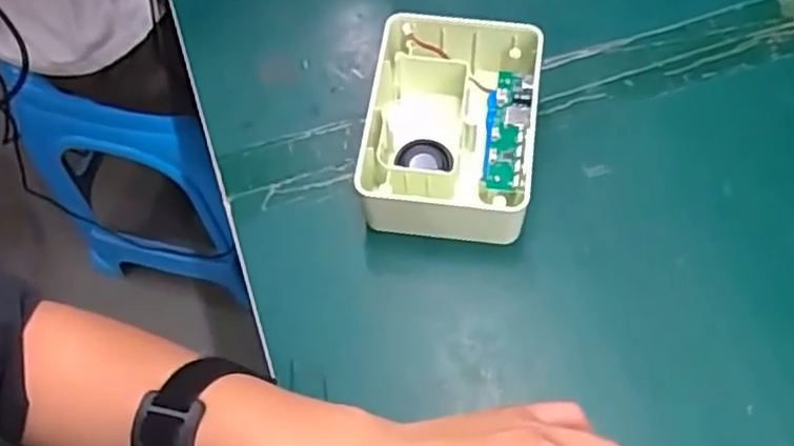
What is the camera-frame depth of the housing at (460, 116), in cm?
46.2
